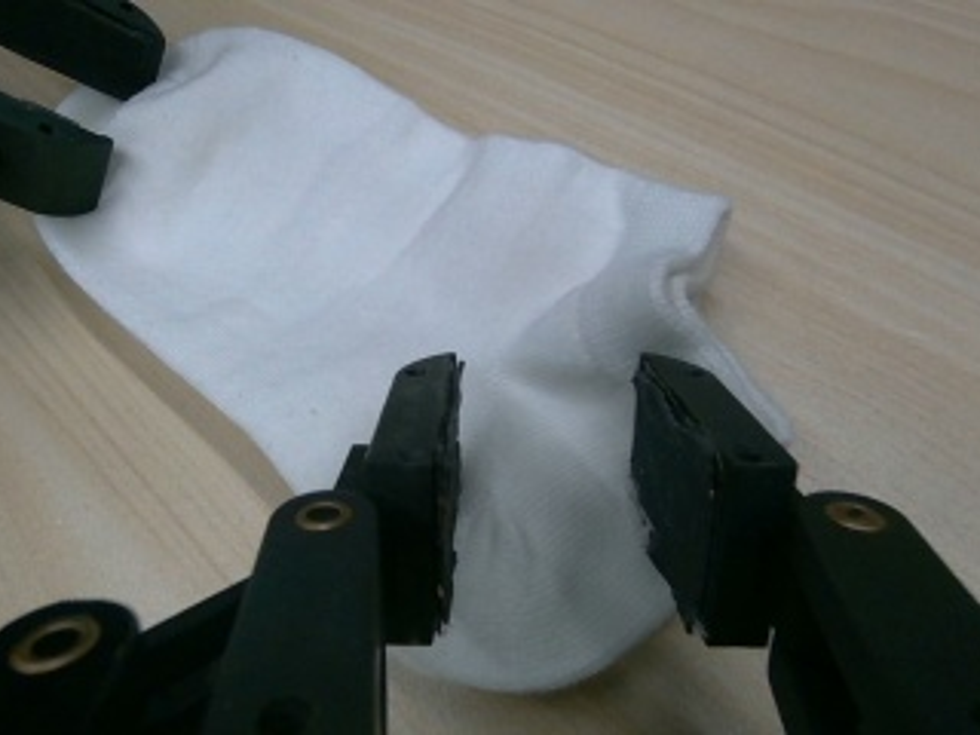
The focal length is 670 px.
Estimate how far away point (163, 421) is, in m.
0.134
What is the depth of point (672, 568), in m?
0.080
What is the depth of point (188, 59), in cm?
17.3
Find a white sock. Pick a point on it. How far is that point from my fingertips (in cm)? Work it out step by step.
Where the fingertips would meet: at (541, 405), depth: about 11.2 cm
White sock: at (326, 240), depth: about 13.5 cm
Ahead = object depth - fingertip depth = 13.5 - 11.2 = 2.3 cm
Right of the fingertips: about -4.2 cm
Down from the fingertips: about -3.2 cm
Straight-line distance = sqrt(ahead^2 + right^2 + down^2) = sqrt(2.3^2 + (-4.2)^2 + (-3.2)^2) = 5.8 cm
